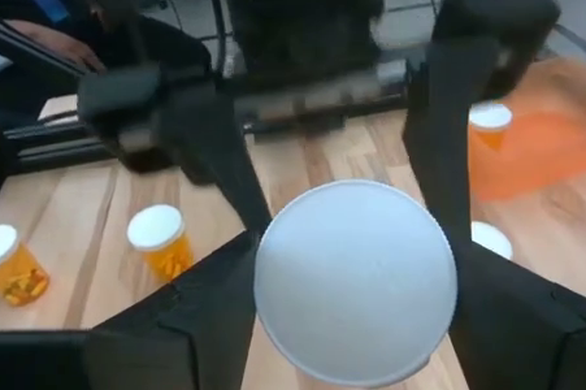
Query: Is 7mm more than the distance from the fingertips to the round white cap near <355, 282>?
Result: no
